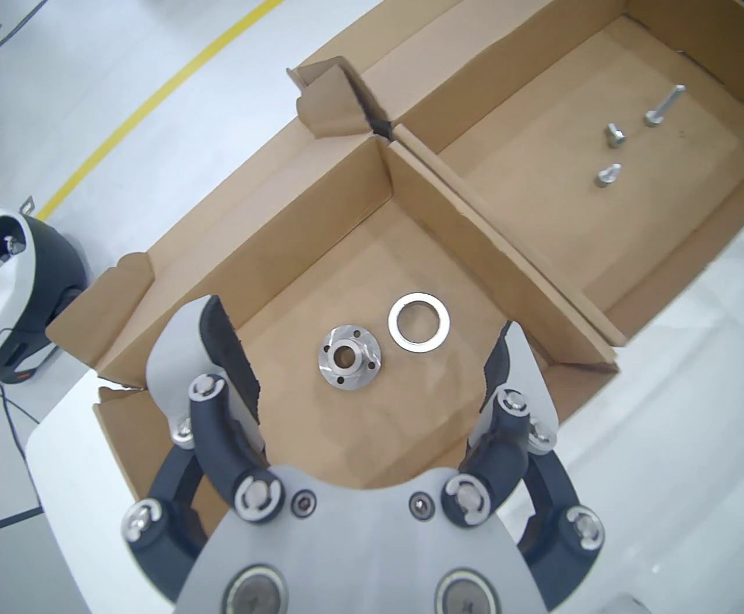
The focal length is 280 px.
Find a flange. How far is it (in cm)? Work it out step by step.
Location: (350, 357)
Endpoints: (349, 324), (349, 389)
Size in pixels = 389 - 324 = 65 px
True size: about 5.6 cm
Depth = focal length * true size / size in pixels = 280 * 5.6 / 65 = 24.1 cm
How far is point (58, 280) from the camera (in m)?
1.05
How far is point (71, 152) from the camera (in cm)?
137.6
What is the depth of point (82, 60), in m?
1.50
